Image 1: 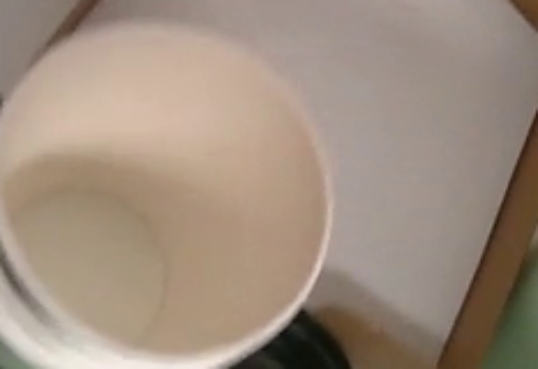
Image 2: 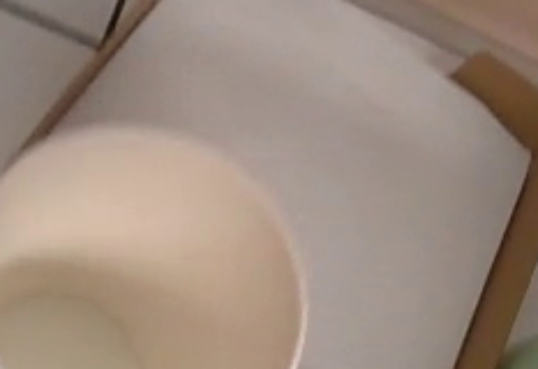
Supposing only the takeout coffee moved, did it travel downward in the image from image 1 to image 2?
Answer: Yes
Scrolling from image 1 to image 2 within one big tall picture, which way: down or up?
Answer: Up
